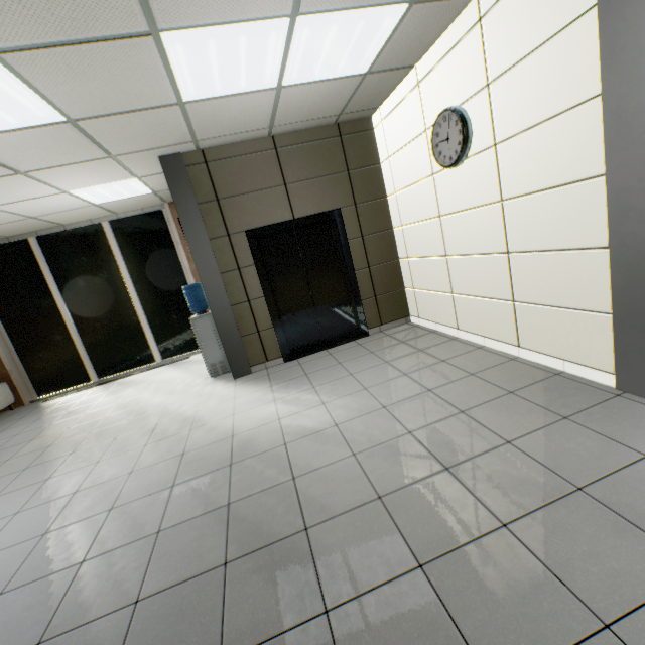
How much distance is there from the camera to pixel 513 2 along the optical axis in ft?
8.01

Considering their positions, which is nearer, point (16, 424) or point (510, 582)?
point (510, 582)

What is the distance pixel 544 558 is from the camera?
4.92ft

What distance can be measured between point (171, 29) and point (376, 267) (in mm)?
3804

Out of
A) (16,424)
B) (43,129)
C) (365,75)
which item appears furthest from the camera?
(16,424)

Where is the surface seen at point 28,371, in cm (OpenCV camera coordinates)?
(-626, 104, 688)

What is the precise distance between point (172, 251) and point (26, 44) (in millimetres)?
5317

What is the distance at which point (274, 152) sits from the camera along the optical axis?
4.66m

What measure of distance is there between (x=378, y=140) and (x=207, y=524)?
5.22m

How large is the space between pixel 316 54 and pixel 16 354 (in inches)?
316

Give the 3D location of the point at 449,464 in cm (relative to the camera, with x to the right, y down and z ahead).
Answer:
(88, 97, 221)

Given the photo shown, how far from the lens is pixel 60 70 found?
233 cm

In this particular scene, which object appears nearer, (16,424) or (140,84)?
(140,84)

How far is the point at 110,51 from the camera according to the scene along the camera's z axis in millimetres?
2281

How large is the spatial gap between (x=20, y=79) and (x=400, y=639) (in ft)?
13.4

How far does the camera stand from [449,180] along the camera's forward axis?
367cm

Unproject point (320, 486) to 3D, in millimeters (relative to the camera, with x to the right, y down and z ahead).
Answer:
(-11, 1178, 2320)

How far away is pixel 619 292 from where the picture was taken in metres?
2.30

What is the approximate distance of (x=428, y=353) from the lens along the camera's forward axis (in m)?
4.12

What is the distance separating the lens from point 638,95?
1.89 m

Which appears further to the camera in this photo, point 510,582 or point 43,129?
point 43,129

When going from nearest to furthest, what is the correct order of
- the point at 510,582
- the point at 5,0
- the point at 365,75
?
the point at 510,582, the point at 5,0, the point at 365,75

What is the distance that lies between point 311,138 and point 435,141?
1.95 metres
